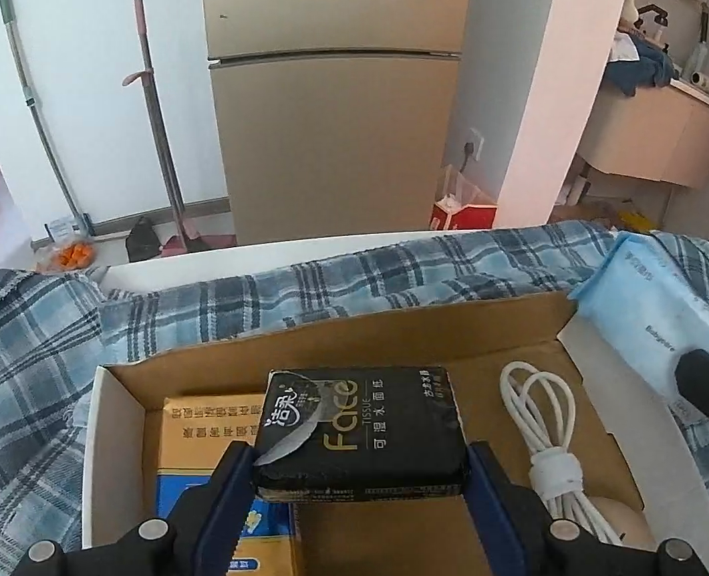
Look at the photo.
Taking the spot at x=144, y=182 as the reference, how far behind it is the spot at x=577, y=181 in depth? (in m)
Answer:
0.31 metres.
Camera-to-spot at x=700, y=304 range? (in m)
Answer:
I'd estimate 0.11 metres.
Order the spot at x=428, y=154 and the spot at x=212, y=152 by distance to the camera: which is closest?
Answer:
The spot at x=428, y=154 is the nearer one.
Q: distance between the spot at x=577, y=181 and the spot at x=144, y=182? (in m)
Answer:
It comes to 1.82 metres.
Please tell me the depth of the spot at x=27, y=238 as seen from the camera. (in m)
Answer:
1.41 metres.
For this image, determine the depth of the spot at x=146, y=137. (in m)
Answer:
1.23 metres from the camera.
How far apart are the spot at x=700, y=304 and the spot at x=212, y=152 in real space, point to point? (in m)
Answer:
Roughly 1.45 metres.
